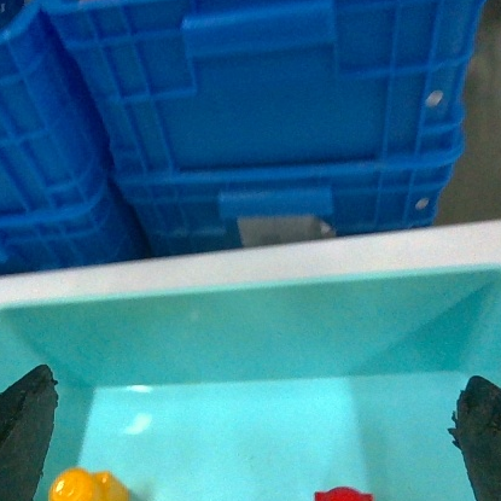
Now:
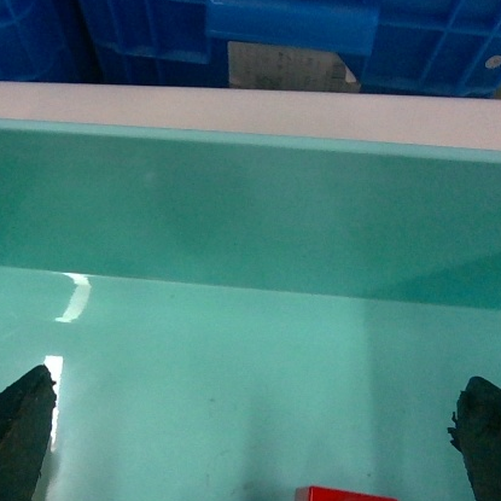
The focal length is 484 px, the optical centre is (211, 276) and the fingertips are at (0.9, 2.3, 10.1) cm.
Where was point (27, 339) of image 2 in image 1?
[123, 433]
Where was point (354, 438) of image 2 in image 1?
[352, 471]
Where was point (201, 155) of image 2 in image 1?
[222, 300]
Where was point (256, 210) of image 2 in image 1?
[263, 327]
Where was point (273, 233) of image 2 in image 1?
[277, 340]
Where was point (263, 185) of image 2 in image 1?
[264, 312]
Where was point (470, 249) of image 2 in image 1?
[402, 328]
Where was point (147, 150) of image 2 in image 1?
[188, 300]
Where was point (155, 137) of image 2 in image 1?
[195, 294]
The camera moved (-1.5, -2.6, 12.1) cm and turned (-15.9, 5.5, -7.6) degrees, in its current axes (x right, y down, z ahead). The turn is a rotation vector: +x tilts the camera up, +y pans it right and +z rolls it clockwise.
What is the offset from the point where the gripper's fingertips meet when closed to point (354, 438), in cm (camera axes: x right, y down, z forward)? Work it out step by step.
Same point in image 1: (352, 471)
Lens distortion: small
Without the rotation = (352, 471) rotated by (15.9, -5.5, 7.6) degrees = (279, 337)
Shift in y = 337 - 438 = -101 px
Pixels from centre = 337 - 276 = 61 px
Depth = (focal length · move down - pixels from centre · move ahead) / shift = (484 · (-2.6) - 61 · 12.1) / (-101) = (-1258.4 - 738.1) / (-101) = -1996.5 / (-101) = 19.8 cm
Right of the camera = (x - centre x) · depth / focal length = (354 - 211) · 19.8 / 484 = 5.9 cm
Down from the camera = (y - centre y) · depth / focal length = (438 - 276) · 19.8 / 484 = 6.6 cm
Offset = (right, down, depth) - fingertips = (5.9, 6.6, 19.8) - (0.9, 2.3, 10.1) = (5.0, 4.3, 9.7) cm
Between the fingers? no
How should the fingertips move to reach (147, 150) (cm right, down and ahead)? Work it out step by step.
Same point in image 1: (188, 300)
Lens distortion: small
Without the rotation = (188, 300) rotated by (15.9, -5.5, 7.6) degrees = (146, 157)
Shift in y = 157 - 150 = 7 px, too small to triangulate
Depth by eye ≈ 16.1 cm
Right of the camera = (x - centre x) · depth / focal length = (147 - 211) · 16.1 / 484 = -2.1 cm
Down from the camera = (y - centre y) · depth / focal length = (150 - 276) · 16.1 / 484 = -4.2 cm
Offset = (right, down, depth) - fingertips = (-2.1, -4.2, 16.1) - (0.9, 2.3, 10.1) = (-3.0, -6.5, 6.0) cm
Between the fingers? no
